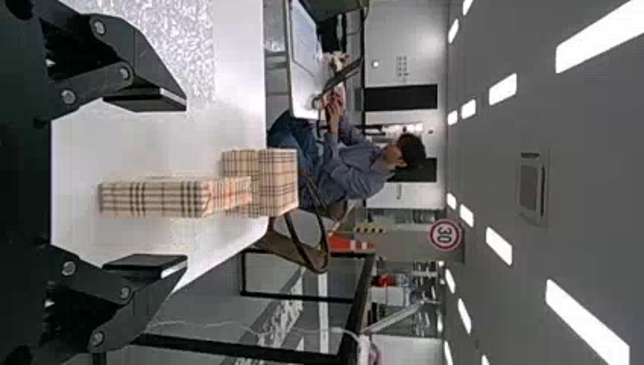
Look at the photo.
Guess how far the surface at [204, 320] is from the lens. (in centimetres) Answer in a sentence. From the lens, the surface at [204, 320] is about 183.9cm away.
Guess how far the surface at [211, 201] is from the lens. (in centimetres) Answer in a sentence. From the lens, the surface at [211, 201] is about 29.4cm away.
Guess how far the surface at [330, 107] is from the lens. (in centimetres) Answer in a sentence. From the lens, the surface at [330, 107] is about 176.6cm away.
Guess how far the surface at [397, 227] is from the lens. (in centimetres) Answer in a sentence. From the lens, the surface at [397, 227] is about 764.5cm away.
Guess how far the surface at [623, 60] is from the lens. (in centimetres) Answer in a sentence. From the lens, the surface at [623, 60] is about 242.4cm away.
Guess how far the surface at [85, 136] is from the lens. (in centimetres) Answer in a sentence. From the lens, the surface at [85, 136] is about 28.7cm away.
